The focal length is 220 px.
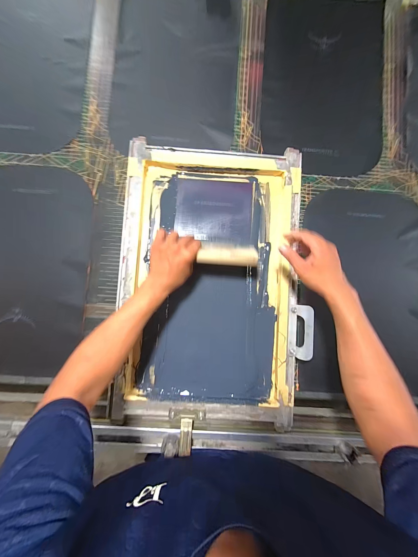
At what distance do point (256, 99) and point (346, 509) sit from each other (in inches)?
31.13

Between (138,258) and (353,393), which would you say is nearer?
(353,393)

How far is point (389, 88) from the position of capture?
0.575 meters

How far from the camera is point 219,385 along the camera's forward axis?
1.727 ft

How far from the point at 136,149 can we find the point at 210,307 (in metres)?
0.428

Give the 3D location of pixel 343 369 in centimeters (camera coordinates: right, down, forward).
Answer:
(22.7, 15.3, 36.4)

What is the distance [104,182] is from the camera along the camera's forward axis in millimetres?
549

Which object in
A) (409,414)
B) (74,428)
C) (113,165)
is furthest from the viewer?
(113,165)

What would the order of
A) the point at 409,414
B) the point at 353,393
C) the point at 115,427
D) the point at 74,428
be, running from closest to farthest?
the point at 74,428 < the point at 409,414 < the point at 353,393 < the point at 115,427

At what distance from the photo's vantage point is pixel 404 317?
58.8 centimetres

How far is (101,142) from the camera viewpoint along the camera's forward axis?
553mm

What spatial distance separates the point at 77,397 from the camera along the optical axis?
0.302 metres

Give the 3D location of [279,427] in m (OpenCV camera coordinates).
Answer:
(0.163, 0.344, 0.496)

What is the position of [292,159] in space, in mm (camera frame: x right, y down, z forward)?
(206, -297, 535)

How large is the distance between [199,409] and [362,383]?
0.330 metres

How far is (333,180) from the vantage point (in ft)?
1.852

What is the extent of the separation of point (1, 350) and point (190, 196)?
597mm

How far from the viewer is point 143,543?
176mm

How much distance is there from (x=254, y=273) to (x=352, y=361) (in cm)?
26.7

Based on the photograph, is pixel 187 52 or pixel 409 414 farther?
pixel 187 52

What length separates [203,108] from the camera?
0.608 m

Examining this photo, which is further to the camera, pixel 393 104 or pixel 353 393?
pixel 393 104

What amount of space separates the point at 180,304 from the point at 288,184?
1.311 feet
